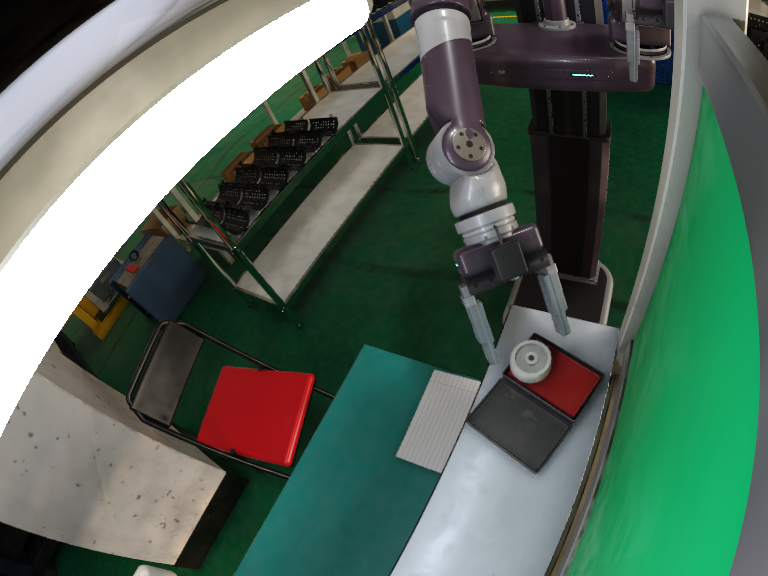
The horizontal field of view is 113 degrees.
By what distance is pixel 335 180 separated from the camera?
248.5 cm

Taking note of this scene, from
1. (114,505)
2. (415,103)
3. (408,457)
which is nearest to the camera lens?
(408,457)

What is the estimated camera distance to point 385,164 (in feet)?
7.921

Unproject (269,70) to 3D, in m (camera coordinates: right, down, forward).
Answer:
(-0.048, -0.092, 0.142)

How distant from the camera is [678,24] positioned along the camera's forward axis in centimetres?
15.2

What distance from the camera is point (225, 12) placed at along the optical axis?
0.111 m

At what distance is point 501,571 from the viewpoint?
0.325 meters

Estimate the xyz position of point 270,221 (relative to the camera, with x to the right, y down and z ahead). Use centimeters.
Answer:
(-85.2, -49.9, 281.3)

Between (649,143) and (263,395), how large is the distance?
271.9cm

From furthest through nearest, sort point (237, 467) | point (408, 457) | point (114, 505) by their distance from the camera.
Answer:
point (237, 467) → point (114, 505) → point (408, 457)

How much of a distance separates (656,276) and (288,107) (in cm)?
480.2

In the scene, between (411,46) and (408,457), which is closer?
(408,457)

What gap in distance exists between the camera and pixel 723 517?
0.216ft

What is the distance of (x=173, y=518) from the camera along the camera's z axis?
1.232 metres

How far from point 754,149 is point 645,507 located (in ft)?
0.555

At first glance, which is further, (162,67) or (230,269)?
(230,269)

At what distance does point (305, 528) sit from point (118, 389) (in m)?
2.337

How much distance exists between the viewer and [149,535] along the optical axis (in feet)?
3.703

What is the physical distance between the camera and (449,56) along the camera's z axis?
1.231 feet

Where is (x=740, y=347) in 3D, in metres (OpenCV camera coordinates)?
(0.122, 0.020, 0.093)

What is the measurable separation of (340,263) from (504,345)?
1.843 meters

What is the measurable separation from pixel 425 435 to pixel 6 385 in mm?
762

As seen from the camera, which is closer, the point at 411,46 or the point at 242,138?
the point at 411,46
